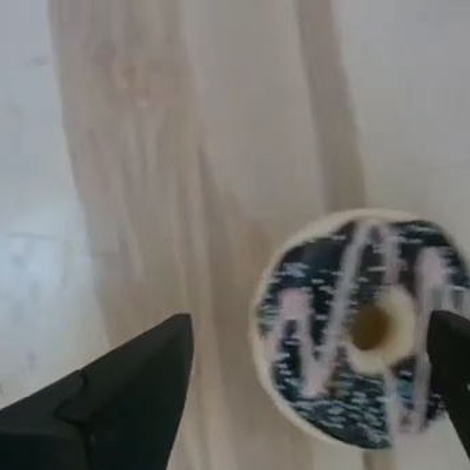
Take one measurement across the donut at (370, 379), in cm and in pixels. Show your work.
Actual size ≈ 8.0 cm
Opposite edges: (315, 434), (406, 213)
Size in pixels = √((406 − 315)² + (434 − 213)²) = 239 px
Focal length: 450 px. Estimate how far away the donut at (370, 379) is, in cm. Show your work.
Distance = focal length × actual size / size in pixels = 450 × 8.0 / 239 = 15.1 cm
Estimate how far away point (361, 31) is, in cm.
18.2
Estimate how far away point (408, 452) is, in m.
0.182
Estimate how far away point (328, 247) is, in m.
0.149
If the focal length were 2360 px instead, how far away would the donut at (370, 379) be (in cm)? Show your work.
Distance = focal length × actual size / size in pixels = 2360 × 8.0 / 239 = 79.0 cm
